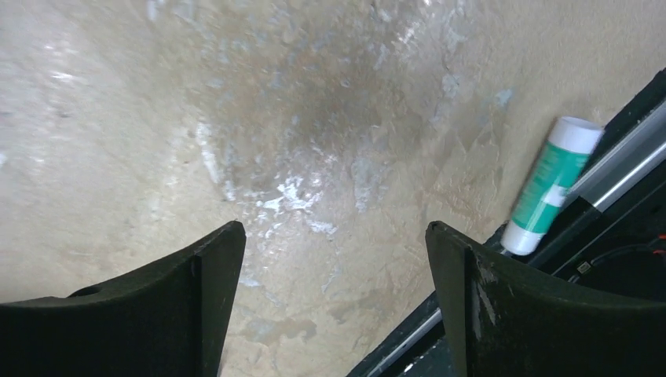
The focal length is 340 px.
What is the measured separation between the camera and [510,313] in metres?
0.077

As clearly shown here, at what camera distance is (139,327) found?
0.070 meters

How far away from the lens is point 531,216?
187 mm

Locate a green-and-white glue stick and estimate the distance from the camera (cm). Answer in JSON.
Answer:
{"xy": [550, 184], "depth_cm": 17.4}

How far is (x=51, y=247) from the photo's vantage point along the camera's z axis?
16.4 centimetres

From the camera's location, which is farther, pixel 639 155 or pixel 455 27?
pixel 639 155

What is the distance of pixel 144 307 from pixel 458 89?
0.145 m

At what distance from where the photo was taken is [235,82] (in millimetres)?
138

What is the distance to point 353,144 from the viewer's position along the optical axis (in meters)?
0.161

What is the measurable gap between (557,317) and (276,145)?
0.124 meters

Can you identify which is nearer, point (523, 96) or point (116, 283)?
point (116, 283)

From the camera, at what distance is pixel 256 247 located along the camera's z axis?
0.184m

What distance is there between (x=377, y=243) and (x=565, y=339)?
5.46 inches

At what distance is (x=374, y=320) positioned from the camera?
0.769 feet

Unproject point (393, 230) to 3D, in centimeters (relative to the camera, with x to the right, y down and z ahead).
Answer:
(3.0, 2.1, 19.3)

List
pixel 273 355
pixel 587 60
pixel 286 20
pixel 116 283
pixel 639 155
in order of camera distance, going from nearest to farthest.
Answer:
1. pixel 116 283
2. pixel 286 20
3. pixel 587 60
4. pixel 639 155
5. pixel 273 355

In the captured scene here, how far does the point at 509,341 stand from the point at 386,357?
20.7cm

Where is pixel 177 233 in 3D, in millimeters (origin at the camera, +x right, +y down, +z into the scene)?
(-82, 20, 172)
